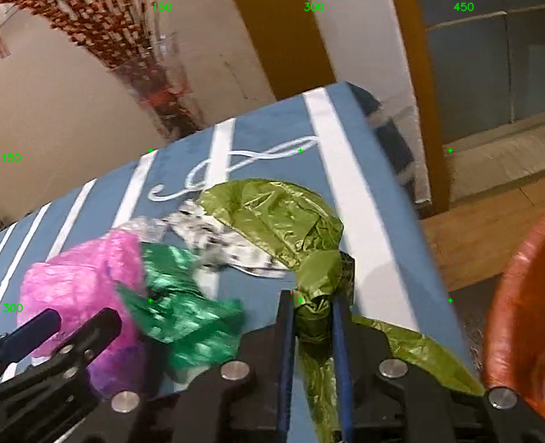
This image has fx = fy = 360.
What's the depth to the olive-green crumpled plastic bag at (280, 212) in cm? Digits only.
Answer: 15.7
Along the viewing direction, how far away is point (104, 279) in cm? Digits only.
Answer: 23.3
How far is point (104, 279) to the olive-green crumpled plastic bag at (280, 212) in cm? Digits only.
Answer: 15.2
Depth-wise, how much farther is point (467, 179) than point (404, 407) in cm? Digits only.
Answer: 116.1
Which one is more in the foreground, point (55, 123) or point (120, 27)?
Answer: point (120, 27)
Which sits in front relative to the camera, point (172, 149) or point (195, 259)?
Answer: point (195, 259)
